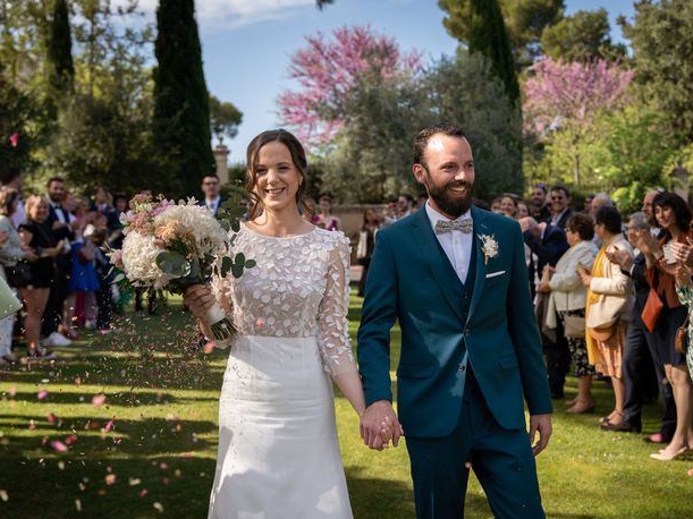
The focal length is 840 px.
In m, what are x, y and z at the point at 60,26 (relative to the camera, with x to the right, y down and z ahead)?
(-10.44, -8.51, 30.61)

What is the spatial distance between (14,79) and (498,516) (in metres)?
27.9

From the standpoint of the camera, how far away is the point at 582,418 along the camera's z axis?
26.0 ft

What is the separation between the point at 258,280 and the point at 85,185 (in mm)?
22007

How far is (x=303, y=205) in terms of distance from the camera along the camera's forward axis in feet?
13.9

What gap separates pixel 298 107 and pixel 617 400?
118 feet

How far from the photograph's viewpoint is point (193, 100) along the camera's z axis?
81.8 feet

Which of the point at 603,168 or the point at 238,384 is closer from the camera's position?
the point at 238,384

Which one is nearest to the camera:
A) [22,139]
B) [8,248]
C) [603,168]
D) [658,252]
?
[658,252]

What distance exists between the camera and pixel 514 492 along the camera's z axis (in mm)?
3332

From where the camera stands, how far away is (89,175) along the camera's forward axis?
24397 mm

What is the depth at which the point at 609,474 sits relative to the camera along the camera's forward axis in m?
6.18

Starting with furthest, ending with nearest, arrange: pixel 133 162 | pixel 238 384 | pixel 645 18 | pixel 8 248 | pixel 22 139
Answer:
pixel 645 18, pixel 133 162, pixel 22 139, pixel 8 248, pixel 238 384

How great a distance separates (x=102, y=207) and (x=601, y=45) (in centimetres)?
4216

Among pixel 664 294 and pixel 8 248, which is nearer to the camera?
pixel 664 294

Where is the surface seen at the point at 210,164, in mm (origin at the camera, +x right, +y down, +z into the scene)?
(-4171, -2902, 25657)

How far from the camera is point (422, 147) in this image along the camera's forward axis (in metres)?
3.58

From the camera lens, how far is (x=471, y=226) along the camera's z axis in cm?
360

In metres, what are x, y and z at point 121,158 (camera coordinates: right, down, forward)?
(-6.45, -2.92, 24.07)

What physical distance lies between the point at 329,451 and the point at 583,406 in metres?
5.22

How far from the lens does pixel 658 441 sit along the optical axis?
6991mm

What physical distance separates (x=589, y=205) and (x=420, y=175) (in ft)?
29.4

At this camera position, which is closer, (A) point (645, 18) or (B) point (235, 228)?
(B) point (235, 228)
